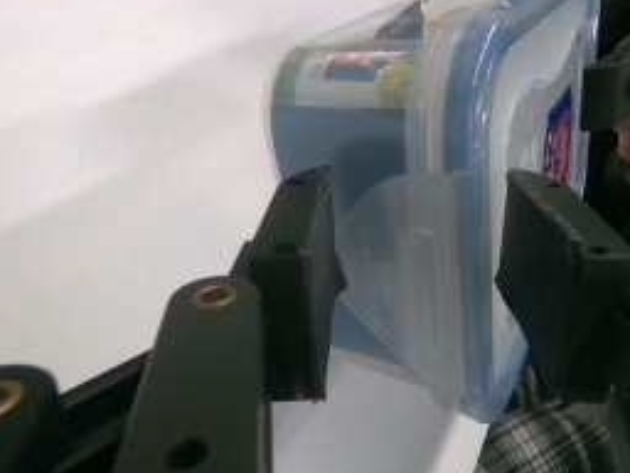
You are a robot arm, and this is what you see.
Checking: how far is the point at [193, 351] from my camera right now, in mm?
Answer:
66
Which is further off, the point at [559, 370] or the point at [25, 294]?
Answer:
point at [25, 294]
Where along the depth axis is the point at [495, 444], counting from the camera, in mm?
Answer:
249
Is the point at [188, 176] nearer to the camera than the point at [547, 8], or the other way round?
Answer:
point at [547, 8]
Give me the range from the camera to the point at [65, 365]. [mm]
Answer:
132
